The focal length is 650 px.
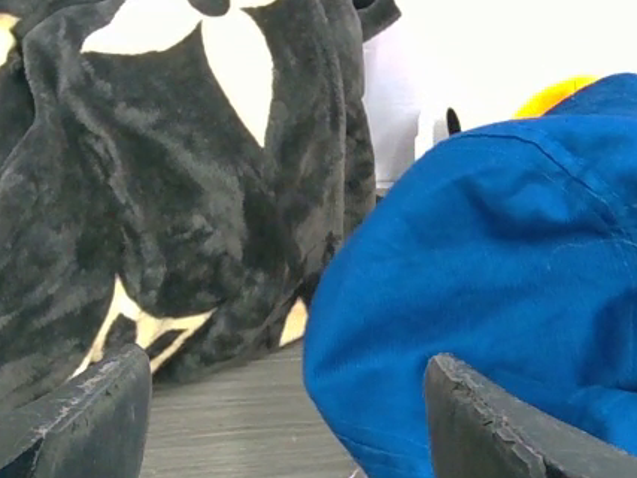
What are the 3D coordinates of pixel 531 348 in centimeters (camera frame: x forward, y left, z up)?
(24.5, -8.1, -4.2)

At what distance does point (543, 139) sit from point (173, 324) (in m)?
0.300

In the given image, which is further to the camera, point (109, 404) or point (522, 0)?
point (522, 0)

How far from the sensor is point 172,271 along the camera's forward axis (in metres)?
0.416

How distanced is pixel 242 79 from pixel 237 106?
0.055 feet

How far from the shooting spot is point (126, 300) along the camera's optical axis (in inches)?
15.91

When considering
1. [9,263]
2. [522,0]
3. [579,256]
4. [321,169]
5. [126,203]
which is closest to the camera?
[579,256]

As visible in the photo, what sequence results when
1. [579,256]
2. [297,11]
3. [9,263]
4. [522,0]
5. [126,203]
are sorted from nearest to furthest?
[579,256]
[9,263]
[126,203]
[297,11]
[522,0]

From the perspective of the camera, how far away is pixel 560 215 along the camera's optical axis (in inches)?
9.56

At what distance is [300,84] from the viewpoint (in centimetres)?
42.9

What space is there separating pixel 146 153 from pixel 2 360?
0.494 feet

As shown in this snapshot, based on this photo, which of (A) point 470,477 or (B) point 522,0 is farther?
(B) point 522,0

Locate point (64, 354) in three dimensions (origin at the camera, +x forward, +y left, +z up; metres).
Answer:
(0.399, 0.161, -0.073)

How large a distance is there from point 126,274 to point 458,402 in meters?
0.317

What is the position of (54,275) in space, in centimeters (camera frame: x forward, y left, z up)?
(37.0, 15.4, -2.1)

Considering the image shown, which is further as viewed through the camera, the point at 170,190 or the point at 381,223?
the point at 170,190

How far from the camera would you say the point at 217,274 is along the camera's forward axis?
449mm

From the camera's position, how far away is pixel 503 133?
24.8 centimetres

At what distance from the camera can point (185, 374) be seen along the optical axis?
520 mm

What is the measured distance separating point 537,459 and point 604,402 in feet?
0.521

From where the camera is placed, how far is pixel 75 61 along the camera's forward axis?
0.390 m

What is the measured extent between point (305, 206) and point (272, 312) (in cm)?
8.8

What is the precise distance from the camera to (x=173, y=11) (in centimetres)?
40.2
